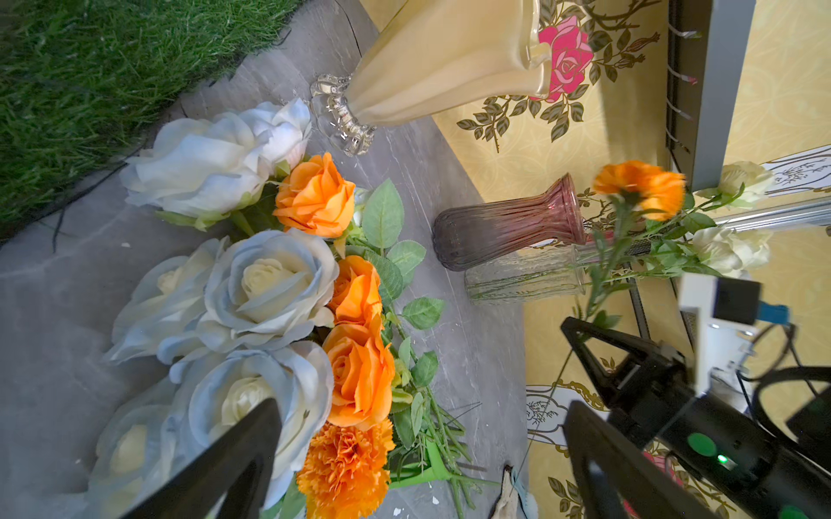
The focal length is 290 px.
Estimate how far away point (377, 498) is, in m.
0.201
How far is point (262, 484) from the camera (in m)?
0.088
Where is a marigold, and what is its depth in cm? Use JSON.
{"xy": [342, 478], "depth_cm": 20.0}
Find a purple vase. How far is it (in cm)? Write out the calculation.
Pixel: (483, 231)
Edge pixels: (433, 244), (578, 208)
Apparent size = sqrt((578 - 433)^2 + (244 - 208)^2) = 149 px
Physical size ≈ 21.7 cm
Depth = focal length * physical size / apparent size = 290 * 21.7 / 149 = 42.2 cm
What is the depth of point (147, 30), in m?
0.193
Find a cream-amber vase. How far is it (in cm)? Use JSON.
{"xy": [454, 52], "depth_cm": 23.6}
